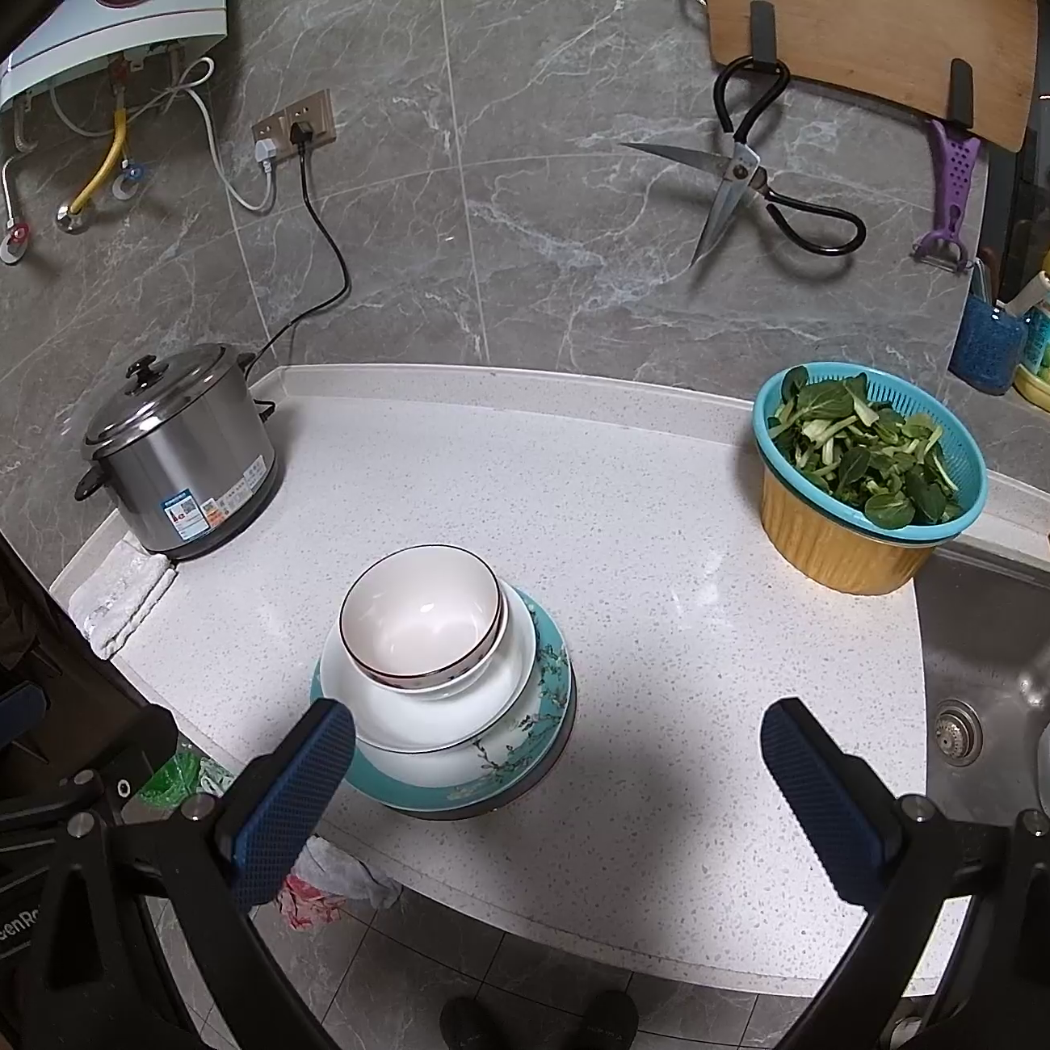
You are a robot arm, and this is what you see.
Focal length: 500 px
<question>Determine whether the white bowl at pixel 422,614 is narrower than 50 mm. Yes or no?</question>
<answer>No</answer>
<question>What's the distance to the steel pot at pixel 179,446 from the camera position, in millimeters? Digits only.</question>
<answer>449</answer>
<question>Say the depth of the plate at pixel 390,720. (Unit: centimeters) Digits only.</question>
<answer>31.7</answer>
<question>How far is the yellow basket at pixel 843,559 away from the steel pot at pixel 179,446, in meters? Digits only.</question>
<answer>0.733</answer>
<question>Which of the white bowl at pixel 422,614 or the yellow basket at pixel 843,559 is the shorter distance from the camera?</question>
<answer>white bowl</answer>
